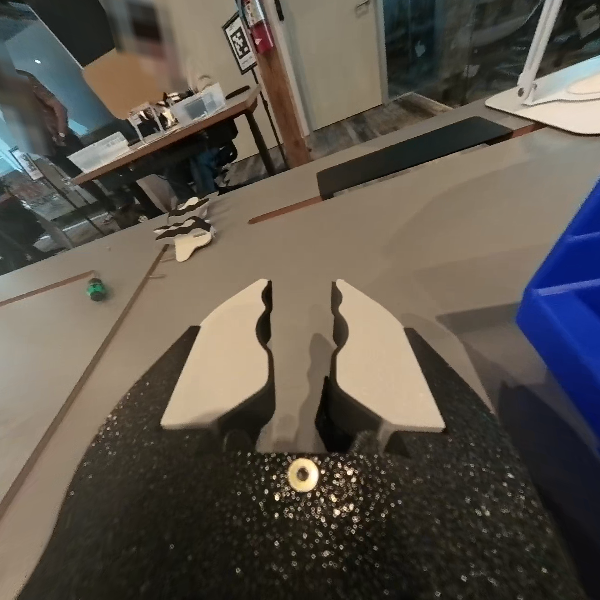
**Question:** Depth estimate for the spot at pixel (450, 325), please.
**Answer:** That's 18 cm.

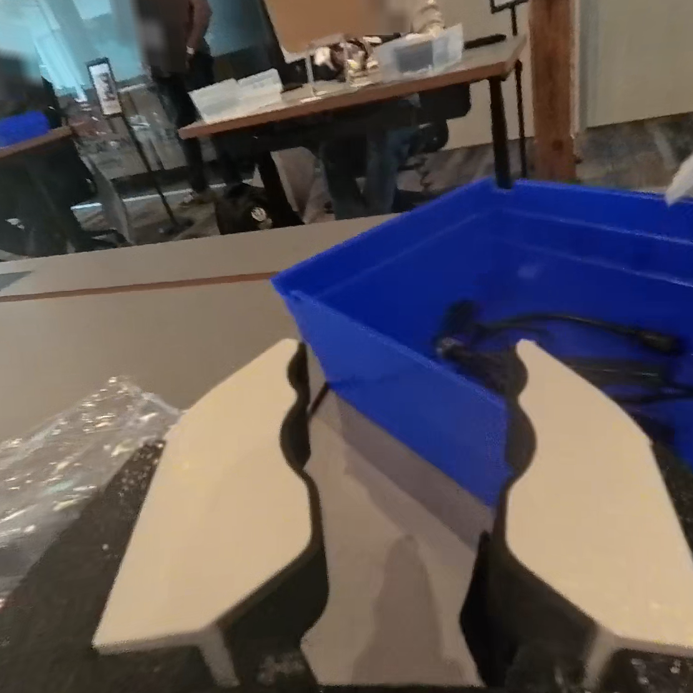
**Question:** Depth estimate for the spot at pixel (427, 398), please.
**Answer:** That's 24 cm.

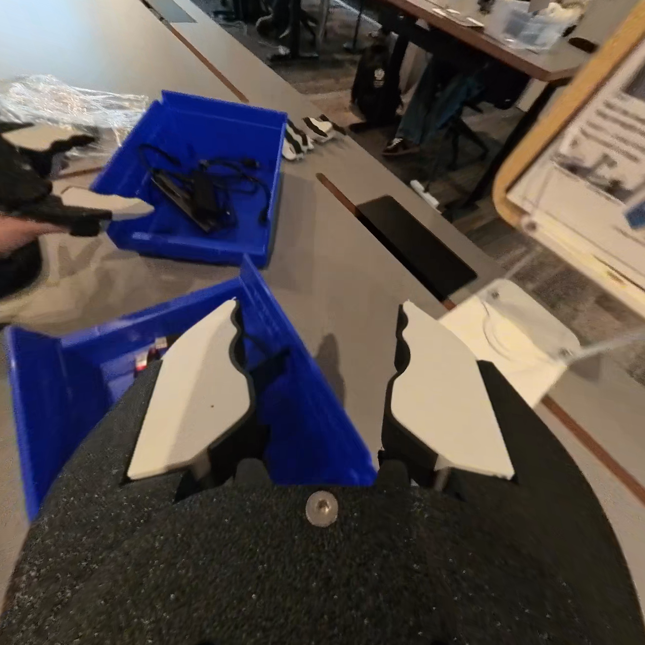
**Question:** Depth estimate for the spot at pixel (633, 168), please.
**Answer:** That's 25 cm.

